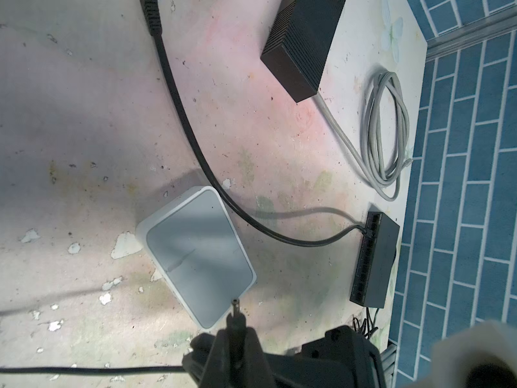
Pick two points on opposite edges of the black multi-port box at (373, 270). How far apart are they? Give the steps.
True span ≈ 15.9 cm
Opposite edges: (365, 306), (386, 215)
Span in pixels = √((386 - 365)² + (306 - 215)²) = 93 px
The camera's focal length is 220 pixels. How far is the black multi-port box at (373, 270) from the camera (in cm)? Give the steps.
Depth = focal length · true span / span in pixels = 220 · 15.9 / 93 = 37.6 cm
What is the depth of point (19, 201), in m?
0.127
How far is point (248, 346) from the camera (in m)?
0.080
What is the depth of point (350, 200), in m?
0.365
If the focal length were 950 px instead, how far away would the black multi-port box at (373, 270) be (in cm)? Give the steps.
Depth = focal length · true span / span in pixels = 950 · 15.9 / 93 = 162.4 cm
